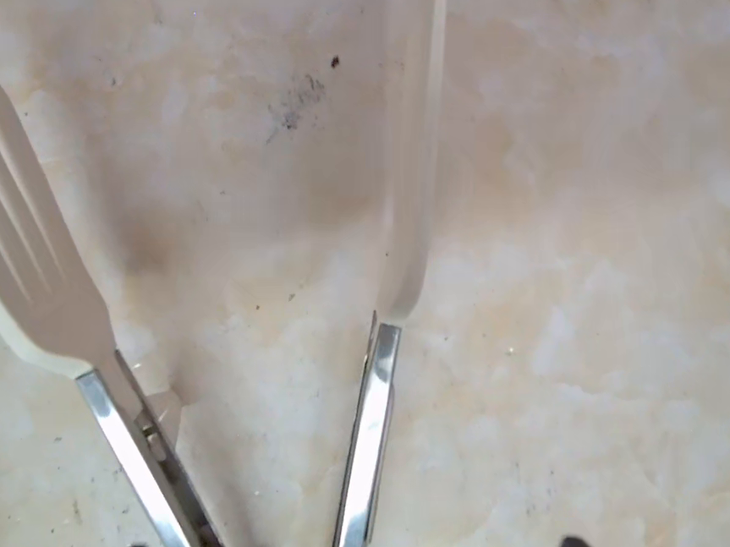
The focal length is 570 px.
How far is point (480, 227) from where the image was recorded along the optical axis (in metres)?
0.21

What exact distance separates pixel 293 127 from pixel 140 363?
95 mm

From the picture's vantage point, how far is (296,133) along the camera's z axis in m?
0.20

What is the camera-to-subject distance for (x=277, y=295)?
20.2 centimetres

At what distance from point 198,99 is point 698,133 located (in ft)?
0.61

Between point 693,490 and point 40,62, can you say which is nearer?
point 40,62

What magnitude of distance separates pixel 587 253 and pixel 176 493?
0.16 m

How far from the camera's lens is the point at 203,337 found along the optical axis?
0.654 feet

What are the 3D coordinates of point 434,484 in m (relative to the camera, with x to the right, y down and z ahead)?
(0.025, 0.071, 0.207)

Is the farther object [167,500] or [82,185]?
[82,185]

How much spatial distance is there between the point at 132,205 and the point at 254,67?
6.3 cm

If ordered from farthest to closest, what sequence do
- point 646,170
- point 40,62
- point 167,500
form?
point 646,170
point 40,62
point 167,500

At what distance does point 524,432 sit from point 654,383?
5.2 cm

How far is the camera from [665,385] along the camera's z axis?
8.47 inches

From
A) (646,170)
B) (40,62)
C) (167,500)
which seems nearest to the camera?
(167,500)

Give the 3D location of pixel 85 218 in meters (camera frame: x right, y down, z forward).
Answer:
(-0.098, -0.018, 0.195)

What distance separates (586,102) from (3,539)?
0.829 ft

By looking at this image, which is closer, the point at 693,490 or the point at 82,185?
the point at 82,185

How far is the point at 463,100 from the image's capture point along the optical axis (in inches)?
8.18

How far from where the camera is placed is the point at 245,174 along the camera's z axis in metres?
0.20

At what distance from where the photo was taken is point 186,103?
0.20 m

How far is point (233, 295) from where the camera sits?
200 mm

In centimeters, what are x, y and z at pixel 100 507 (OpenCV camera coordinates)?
(-9.2, 7.6, 19.6)
